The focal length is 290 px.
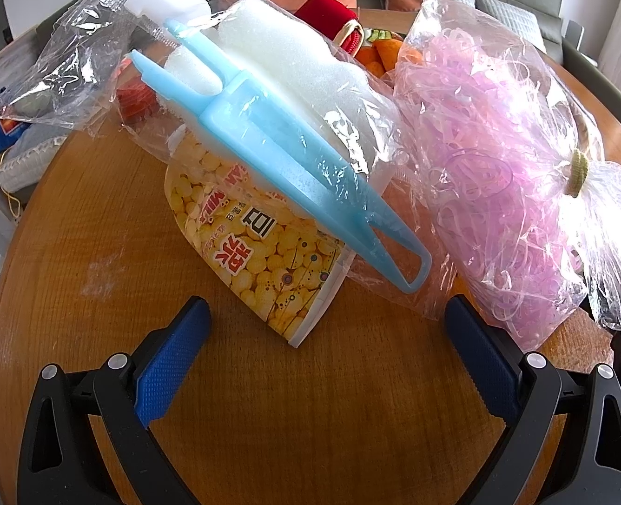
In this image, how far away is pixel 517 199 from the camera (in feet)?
0.243

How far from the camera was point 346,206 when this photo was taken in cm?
8.1

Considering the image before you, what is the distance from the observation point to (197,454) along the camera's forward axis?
0.084 m

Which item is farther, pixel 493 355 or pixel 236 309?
pixel 236 309

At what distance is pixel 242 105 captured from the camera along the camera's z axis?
62 mm

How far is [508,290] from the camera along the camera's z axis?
7.6cm

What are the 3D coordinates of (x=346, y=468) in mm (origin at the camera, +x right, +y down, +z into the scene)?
(11, 78, 81)

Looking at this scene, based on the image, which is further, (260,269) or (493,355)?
(260,269)

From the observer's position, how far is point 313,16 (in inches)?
4.71

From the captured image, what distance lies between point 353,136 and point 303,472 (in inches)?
4.53

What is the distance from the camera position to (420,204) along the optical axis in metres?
0.092

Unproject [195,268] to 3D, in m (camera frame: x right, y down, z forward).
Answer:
(-0.053, 0.008, 0.126)

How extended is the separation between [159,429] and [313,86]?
136mm

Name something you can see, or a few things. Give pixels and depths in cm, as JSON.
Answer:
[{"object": "yellow snack packet", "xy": [262, 256], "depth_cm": 10.2}, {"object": "light-blue sponge brush", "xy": [280, 149], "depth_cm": 7.0}, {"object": "round wooden table", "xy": [280, 442], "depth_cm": 8.8}, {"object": "red pouch", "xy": [327, 15], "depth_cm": 11.6}]

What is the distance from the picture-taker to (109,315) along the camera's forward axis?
114 millimetres

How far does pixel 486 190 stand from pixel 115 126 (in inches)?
11.06

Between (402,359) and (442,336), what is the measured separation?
19mm

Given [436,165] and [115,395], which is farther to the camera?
[436,165]
